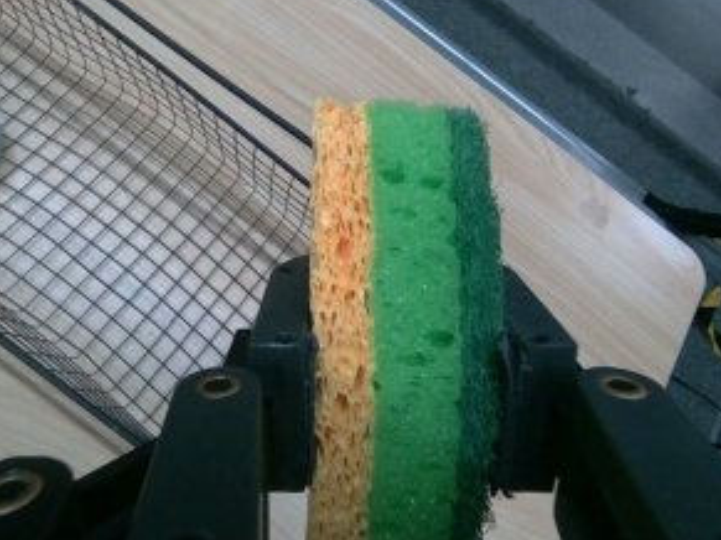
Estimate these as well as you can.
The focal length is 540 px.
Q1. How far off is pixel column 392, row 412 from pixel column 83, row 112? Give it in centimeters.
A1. Just about 32.8 cm.

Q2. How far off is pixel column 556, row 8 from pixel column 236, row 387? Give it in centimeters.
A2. Just about 148.1 cm.

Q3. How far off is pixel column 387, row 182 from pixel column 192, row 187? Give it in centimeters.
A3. Just about 27.4 cm.

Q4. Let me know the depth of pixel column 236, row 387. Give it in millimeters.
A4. Depth: 73 mm.

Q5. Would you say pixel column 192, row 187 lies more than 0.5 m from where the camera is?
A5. no

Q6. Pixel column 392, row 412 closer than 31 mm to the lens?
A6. no

